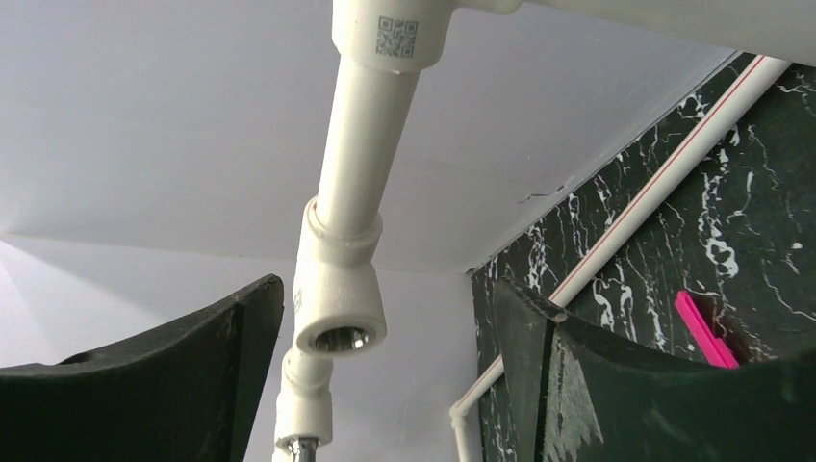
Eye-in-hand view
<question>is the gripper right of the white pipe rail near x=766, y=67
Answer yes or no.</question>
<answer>No.</answer>
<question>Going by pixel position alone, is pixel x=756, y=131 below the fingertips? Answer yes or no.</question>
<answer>No.</answer>
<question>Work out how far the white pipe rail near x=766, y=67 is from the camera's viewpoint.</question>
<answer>Roughly 35.7 centimetres.</answer>
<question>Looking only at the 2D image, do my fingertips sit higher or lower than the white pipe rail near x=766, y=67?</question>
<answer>Lower.</answer>
